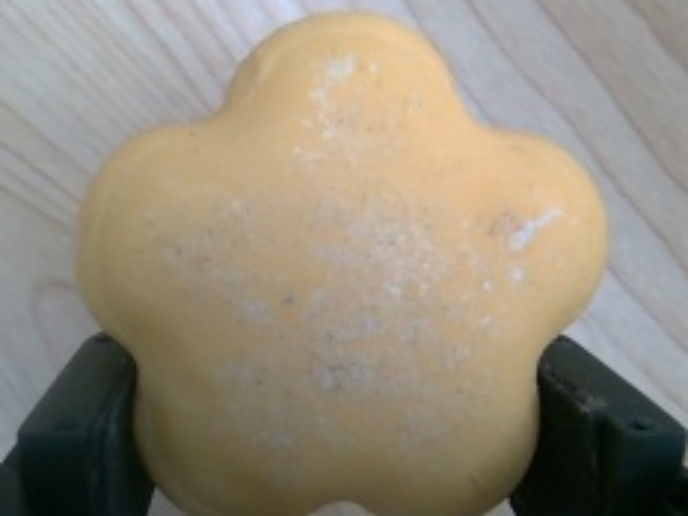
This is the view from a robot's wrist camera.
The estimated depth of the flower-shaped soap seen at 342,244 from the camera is 6.9 centimeters.
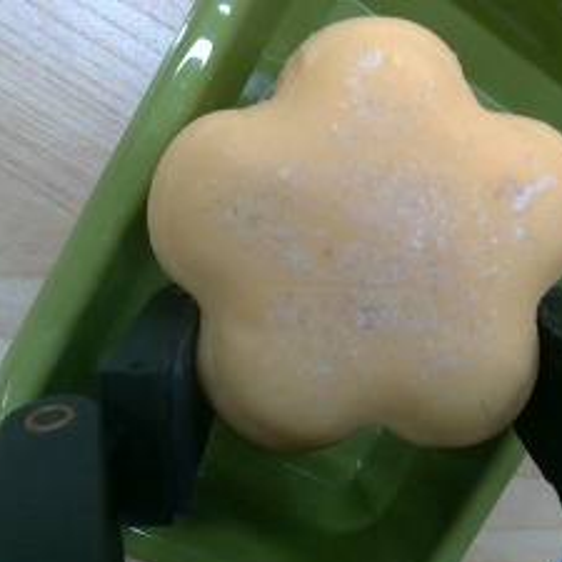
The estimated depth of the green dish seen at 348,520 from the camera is 12.8 centimeters.
